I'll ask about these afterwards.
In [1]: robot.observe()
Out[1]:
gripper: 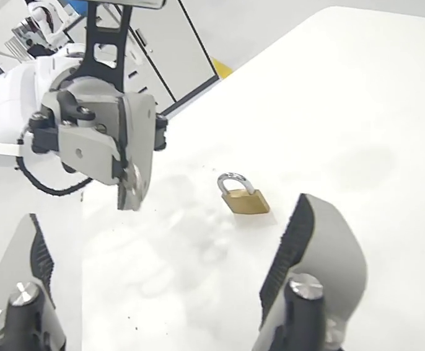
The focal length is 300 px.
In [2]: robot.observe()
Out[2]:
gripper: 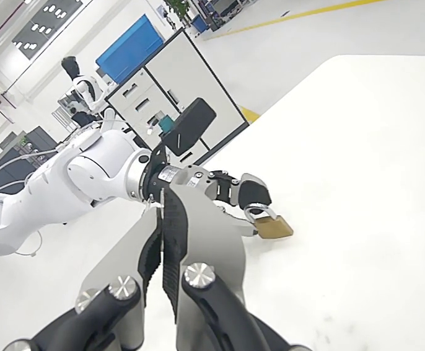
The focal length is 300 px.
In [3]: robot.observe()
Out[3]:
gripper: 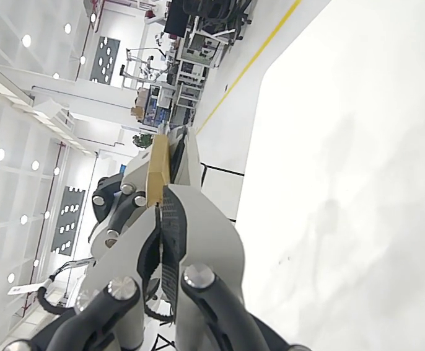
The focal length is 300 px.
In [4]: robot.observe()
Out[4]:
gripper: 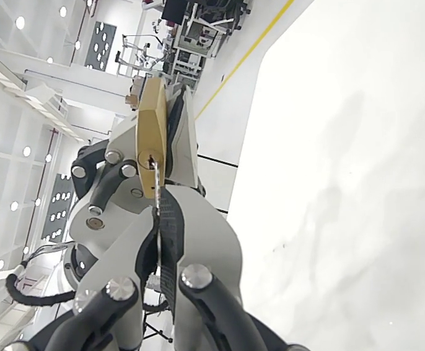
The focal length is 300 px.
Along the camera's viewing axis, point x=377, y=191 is 0.290m out.
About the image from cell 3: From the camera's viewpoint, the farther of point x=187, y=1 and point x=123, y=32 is point x=123, y=32.
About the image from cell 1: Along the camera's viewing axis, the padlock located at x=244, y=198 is 0.330m out.
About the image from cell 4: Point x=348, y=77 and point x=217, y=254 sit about 0.335m from each other.
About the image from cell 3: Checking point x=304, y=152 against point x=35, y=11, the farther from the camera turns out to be point x=35, y=11.
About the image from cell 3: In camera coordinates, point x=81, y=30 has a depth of 6.972m.
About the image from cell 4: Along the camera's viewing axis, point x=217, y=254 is 0.107m out.
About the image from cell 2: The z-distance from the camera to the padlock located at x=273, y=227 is 0.389m.
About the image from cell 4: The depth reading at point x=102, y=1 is 6.985m.
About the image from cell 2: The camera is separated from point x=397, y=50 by 2.078m.
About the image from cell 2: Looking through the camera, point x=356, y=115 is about 0.489m away.
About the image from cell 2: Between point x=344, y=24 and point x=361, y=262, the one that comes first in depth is point x=361, y=262.
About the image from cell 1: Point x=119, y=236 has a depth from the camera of 0.439m.
